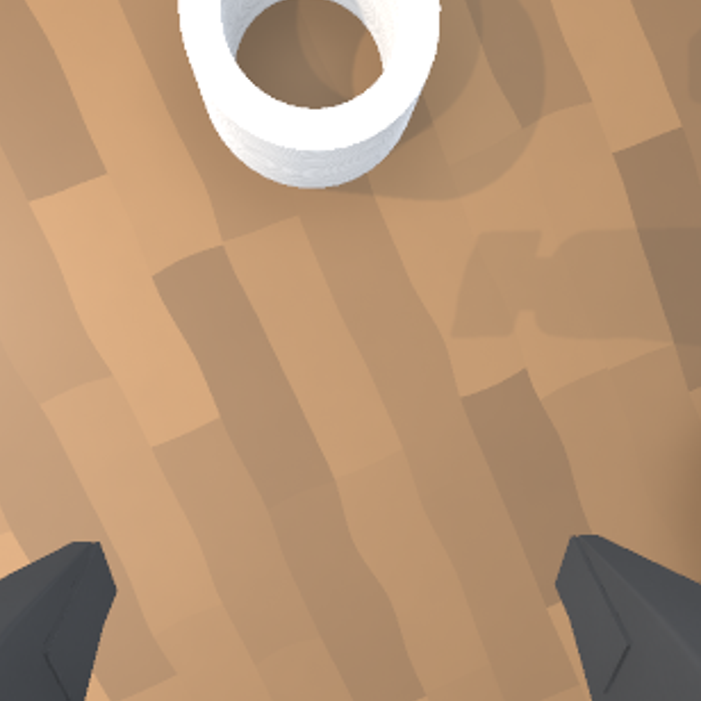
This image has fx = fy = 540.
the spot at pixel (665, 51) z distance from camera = 12.5 inches.
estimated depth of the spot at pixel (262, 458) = 11.2 inches.
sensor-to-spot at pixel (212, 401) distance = 11.2 inches.
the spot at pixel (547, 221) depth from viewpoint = 12.1 inches.
